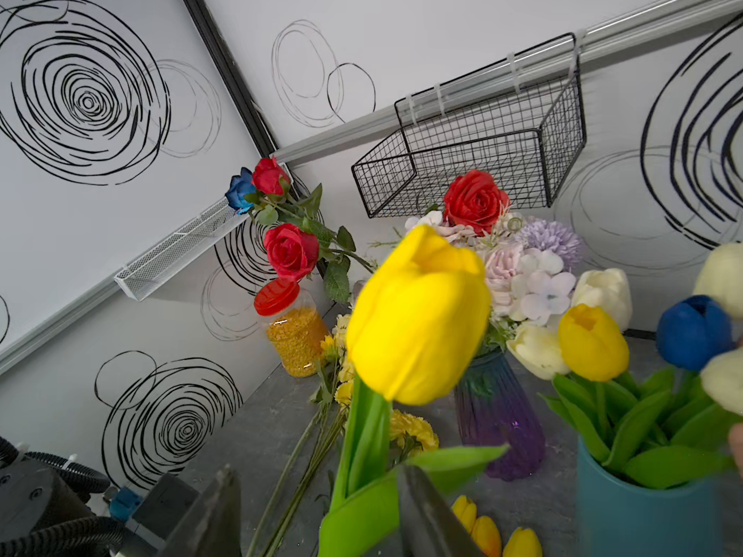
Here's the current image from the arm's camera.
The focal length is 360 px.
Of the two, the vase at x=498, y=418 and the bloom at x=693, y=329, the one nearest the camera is the bloom.
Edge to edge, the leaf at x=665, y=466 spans 2.3 centimetres.
